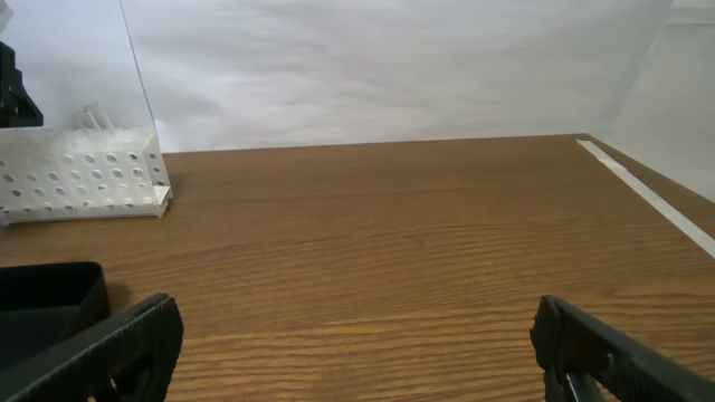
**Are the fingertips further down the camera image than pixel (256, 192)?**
Yes.

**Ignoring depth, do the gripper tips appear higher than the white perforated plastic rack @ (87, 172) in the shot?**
No.

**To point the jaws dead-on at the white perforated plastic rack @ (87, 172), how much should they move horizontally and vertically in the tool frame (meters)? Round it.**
0.31 m left; 0.09 m down.

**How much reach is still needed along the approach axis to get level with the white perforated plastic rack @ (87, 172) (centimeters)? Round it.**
30 cm.

